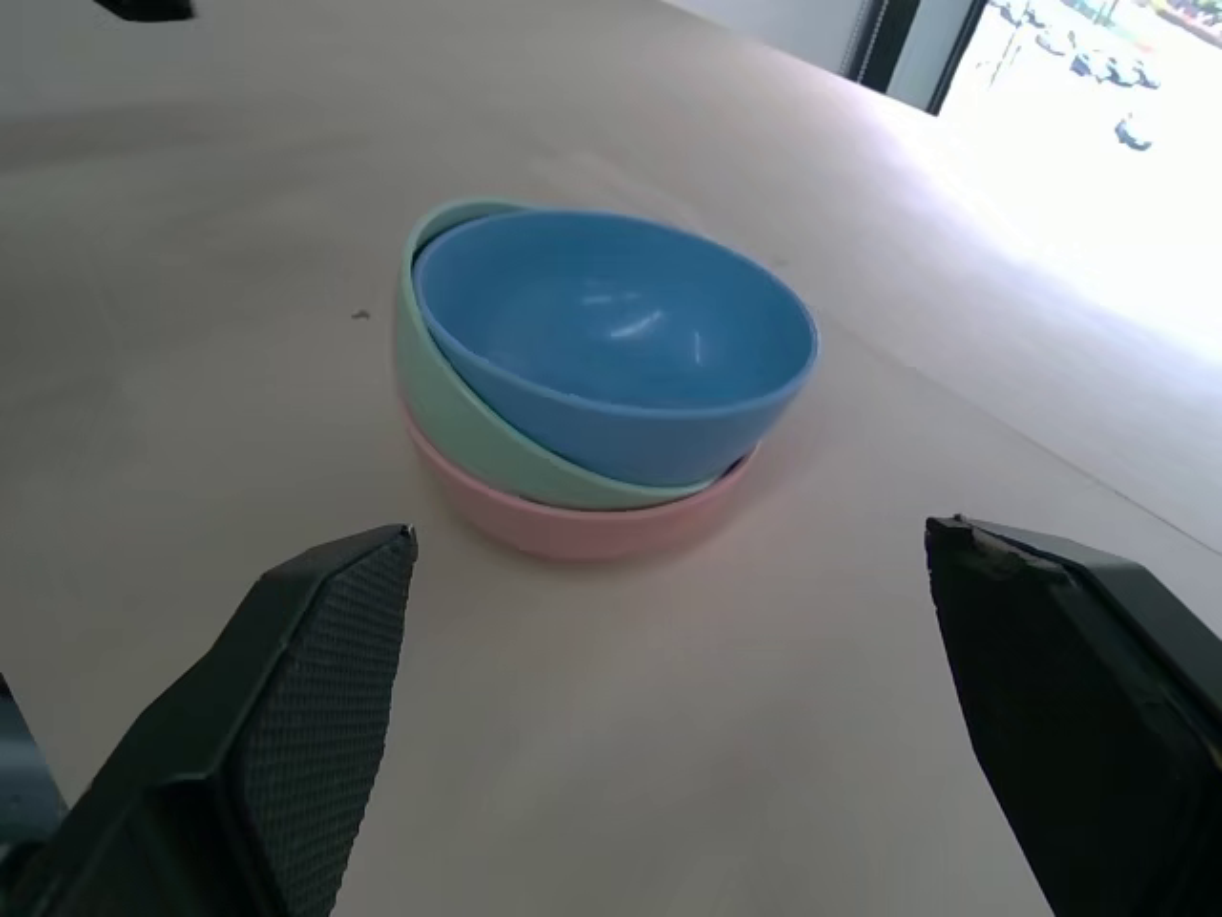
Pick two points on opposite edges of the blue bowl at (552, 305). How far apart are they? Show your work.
Physical size ≈ 12.9 cm
Endpoints: (431, 245), (776, 417)
Apparent size = √((776 - 431)² + (417 - 245)²) = 385 px
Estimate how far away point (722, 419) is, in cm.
21.5
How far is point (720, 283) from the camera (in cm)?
29.9
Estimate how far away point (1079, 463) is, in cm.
36.5
